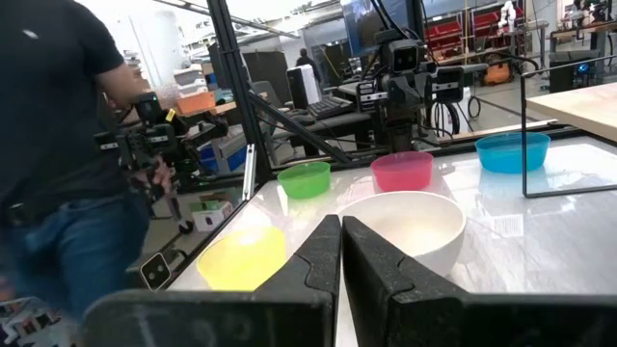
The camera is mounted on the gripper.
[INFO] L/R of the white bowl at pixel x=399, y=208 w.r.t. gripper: right
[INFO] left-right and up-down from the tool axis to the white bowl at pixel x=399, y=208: 0.109 m right, 0.140 m down
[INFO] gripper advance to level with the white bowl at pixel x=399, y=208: 0.289 m
